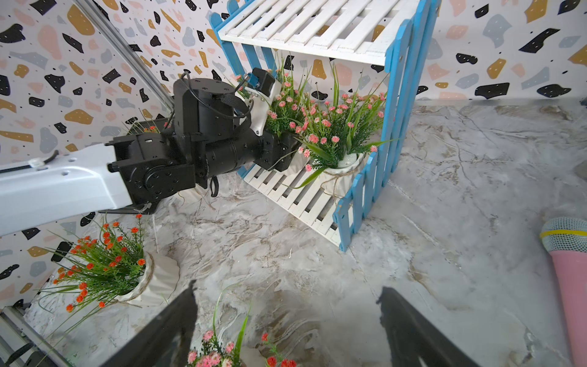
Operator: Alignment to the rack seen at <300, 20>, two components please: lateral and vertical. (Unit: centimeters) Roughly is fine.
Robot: 1 centimeter to the right and 14 centimeters up, roughly.
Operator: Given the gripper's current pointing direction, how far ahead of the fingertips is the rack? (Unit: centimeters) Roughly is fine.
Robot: Around 26 centimeters to go.
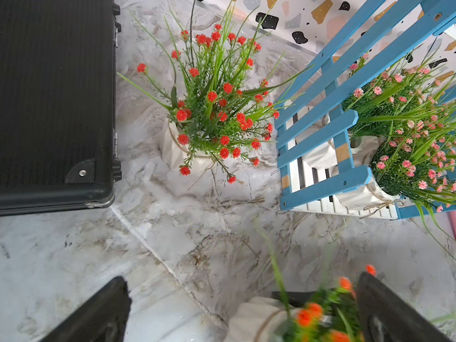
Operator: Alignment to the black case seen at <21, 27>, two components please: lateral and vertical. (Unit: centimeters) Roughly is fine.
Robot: 24 centimeters to the left and 10 centimeters up, roughly.
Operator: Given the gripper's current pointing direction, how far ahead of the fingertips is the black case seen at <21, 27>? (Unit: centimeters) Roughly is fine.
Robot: Around 22 centimeters to go.
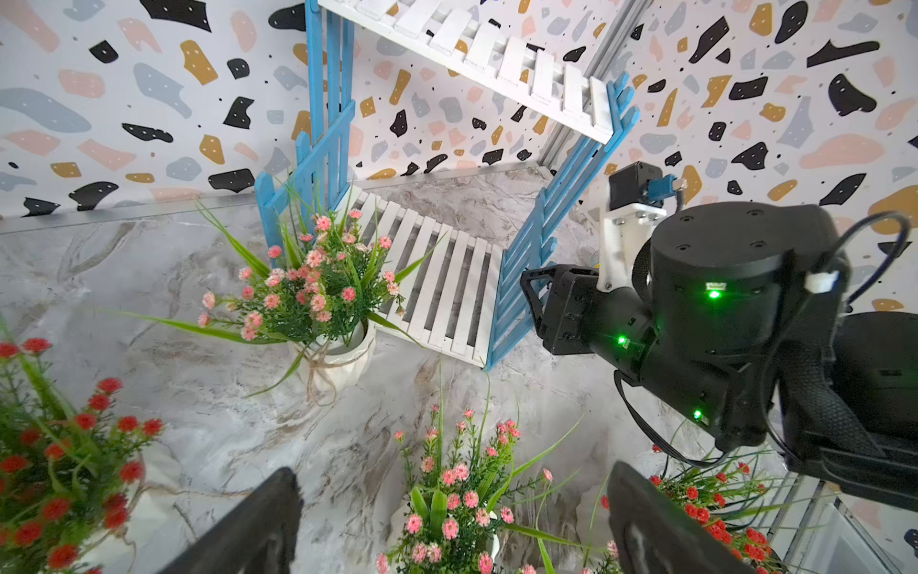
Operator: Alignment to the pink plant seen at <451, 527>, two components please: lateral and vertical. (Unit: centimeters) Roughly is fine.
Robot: 0 centimeters to the left and 13 centimeters down, roughly.
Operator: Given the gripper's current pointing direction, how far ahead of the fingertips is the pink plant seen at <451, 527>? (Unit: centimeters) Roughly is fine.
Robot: Around 6 centimeters to go.
